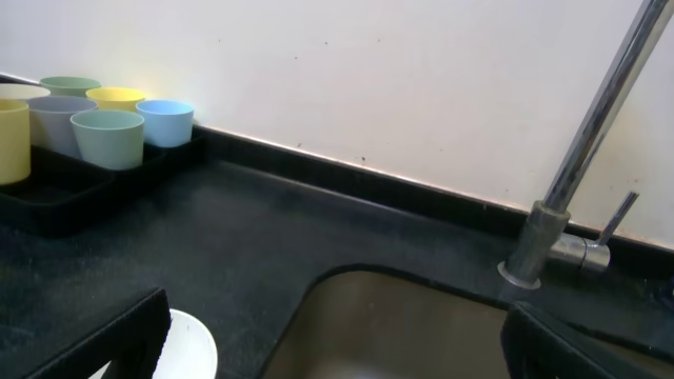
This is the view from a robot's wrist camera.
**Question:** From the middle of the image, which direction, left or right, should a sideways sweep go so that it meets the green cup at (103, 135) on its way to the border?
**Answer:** left

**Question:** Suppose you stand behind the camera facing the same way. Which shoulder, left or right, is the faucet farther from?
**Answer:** left

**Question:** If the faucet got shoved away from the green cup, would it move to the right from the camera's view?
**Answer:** yes

